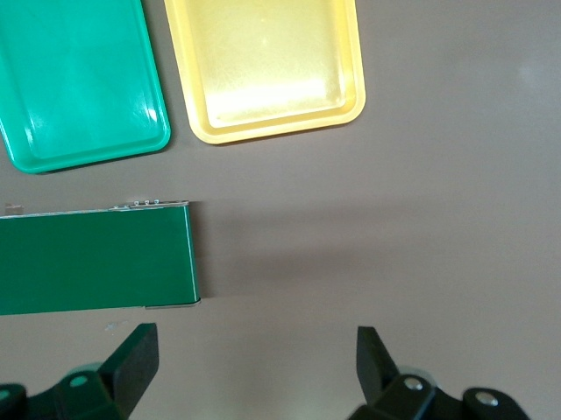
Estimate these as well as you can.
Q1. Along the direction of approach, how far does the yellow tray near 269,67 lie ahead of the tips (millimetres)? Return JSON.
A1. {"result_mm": 377}

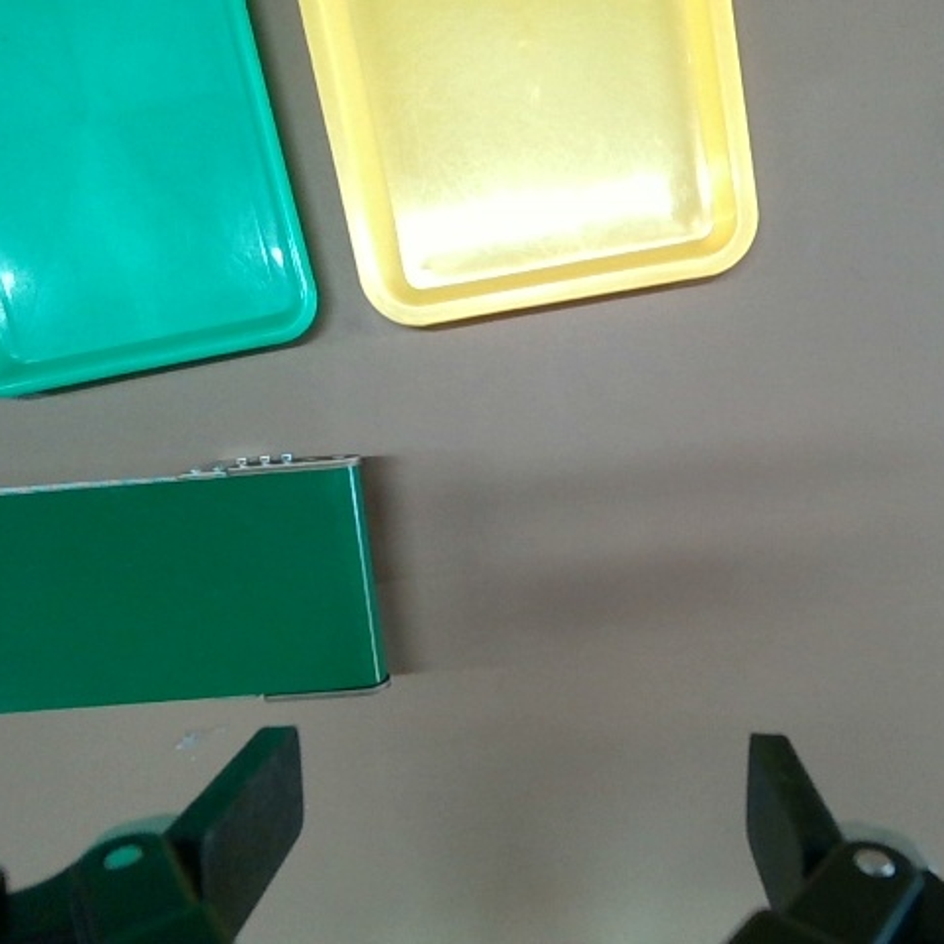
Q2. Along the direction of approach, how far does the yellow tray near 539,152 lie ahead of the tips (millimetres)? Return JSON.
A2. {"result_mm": 372}

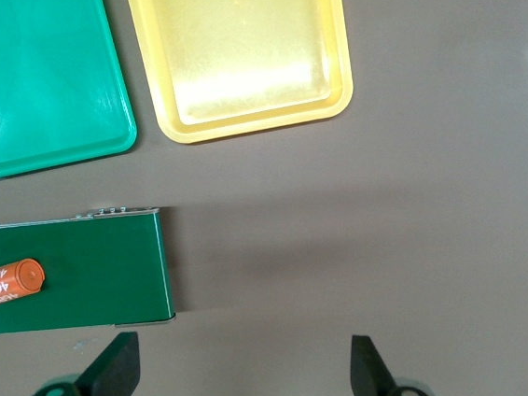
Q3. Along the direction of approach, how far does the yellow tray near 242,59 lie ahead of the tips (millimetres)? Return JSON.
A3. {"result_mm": 352}

